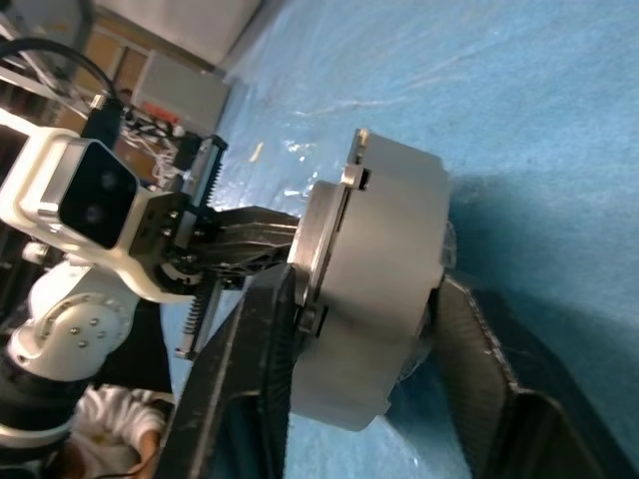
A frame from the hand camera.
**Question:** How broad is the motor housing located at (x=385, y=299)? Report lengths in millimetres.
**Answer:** 34 mm

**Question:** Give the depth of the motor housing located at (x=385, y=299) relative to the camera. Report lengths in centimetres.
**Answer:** Around 9 cm.

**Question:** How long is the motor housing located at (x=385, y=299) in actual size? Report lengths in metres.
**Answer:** Best guess, 0.08 m.

